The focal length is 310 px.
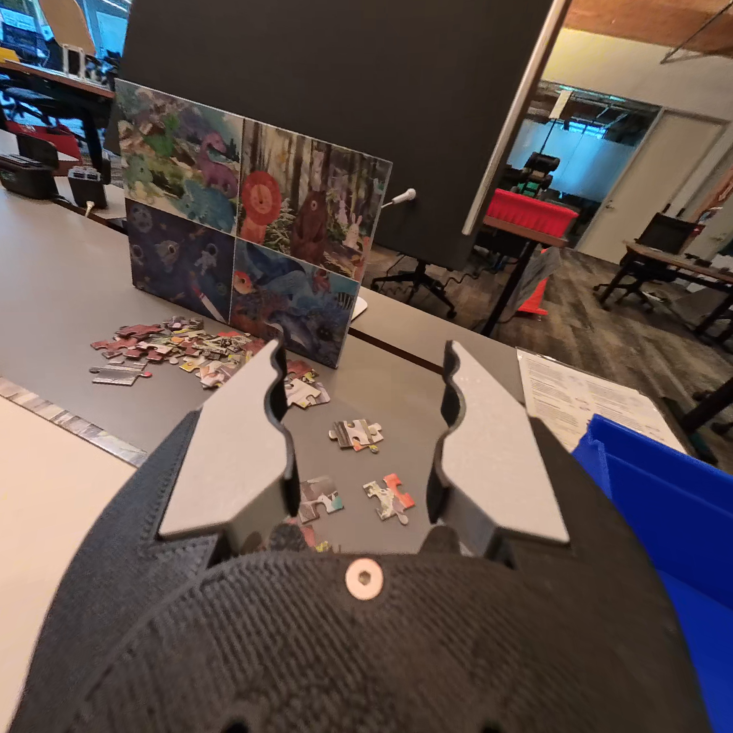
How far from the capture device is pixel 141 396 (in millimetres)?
278

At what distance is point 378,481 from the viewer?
10.44 inches

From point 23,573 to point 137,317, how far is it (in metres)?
0.274

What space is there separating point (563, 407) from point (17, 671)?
1.700ft

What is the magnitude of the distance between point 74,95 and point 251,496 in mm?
3309

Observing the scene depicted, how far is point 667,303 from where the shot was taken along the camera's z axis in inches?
159.67

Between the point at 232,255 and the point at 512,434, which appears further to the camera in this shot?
the point at 232,255

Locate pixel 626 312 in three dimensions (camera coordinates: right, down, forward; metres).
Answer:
(2.937, -0.611, 3.476)

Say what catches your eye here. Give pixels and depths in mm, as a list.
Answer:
- printed sheet (587,400): 447 mm

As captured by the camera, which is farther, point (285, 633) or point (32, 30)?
point (32, 30)

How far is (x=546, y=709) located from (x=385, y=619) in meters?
0.021

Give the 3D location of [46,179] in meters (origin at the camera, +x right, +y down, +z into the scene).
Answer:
(-0.580, -0.339, 0.558)

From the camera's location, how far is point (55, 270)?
1.318ft

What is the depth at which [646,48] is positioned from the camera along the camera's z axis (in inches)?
169.39

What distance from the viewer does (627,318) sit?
328.8 cm

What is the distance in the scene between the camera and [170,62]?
0.349 m

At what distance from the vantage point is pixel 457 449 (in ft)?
0.255

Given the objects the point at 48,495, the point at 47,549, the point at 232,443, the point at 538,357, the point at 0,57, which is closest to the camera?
the point at 232,443
